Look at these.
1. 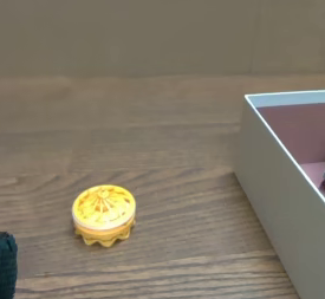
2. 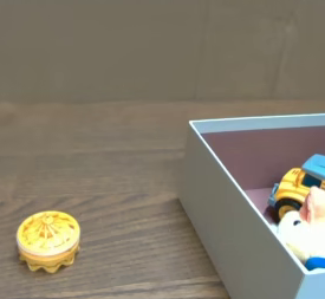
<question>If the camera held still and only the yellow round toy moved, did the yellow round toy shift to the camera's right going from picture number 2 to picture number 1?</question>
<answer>yes</answer>
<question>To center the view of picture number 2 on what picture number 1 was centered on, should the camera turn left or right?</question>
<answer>left</answer>
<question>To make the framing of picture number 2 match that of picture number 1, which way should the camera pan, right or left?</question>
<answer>left</answer>
